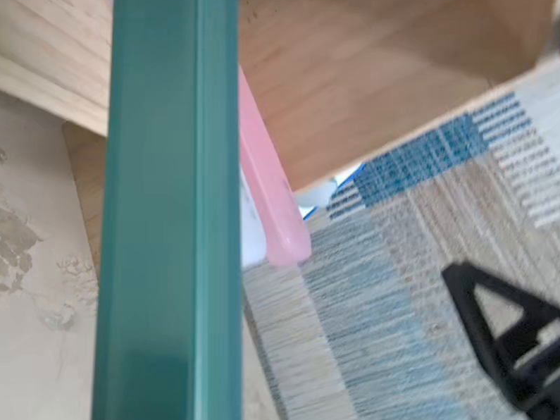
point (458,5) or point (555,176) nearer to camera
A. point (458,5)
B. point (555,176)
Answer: A. point (458,5)
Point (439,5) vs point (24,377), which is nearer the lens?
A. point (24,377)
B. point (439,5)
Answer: A. point (24,377)
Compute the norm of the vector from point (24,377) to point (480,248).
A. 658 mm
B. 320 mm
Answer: A. 658 mm
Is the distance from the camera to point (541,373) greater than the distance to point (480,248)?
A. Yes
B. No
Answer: B. No
